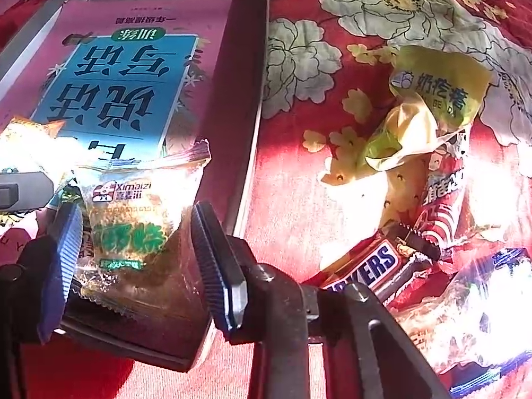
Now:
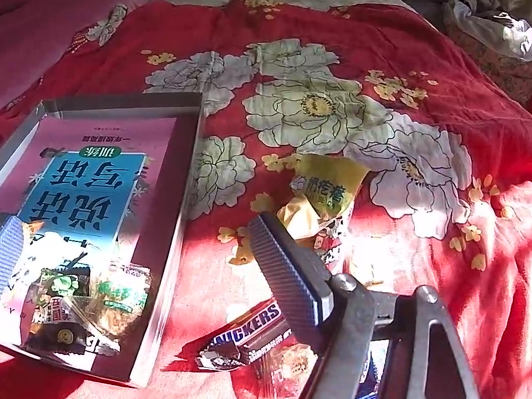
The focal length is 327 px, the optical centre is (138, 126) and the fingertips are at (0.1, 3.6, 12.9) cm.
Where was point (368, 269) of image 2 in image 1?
[486, 206]
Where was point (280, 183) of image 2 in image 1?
[376, 80]
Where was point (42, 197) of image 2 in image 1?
[63, 92]
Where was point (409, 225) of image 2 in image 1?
[514, 157]
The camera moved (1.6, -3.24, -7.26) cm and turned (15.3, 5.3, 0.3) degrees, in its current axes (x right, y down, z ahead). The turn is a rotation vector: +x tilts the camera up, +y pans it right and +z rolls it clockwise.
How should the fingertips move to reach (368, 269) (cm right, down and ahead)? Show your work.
In image 1: (486, 206)
Lens distortion: too large to triangulate
Depth ≈ 16.4 cm
Right of the camera ≈ 15.5 cm
Down from the camera ≈ 9.6 cm
Offset = (right, down, depth) − fingertips = (15.5, 9.6, 16.4) − (0.1, 3.6, 12.9) = (15.4, 6.0, 3.5) cm
Would closing now pinch that exact spot? no
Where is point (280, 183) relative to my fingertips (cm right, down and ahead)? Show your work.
In image 1: (376, 80)
Lens distortion: too large to triangulate
Depth ≈ 25.6 cm
Right of the camera ≈ 12.1 cm
Down from the camera ≈ 4.9 cm
Offset = (right, down, depth) − fingertips = (12.1, 4.9, 25.6) − (0.1, 3.6, 12.9) = (12.0, 1.3, 12.7) cm
Would closing now pinch that exact spot? no
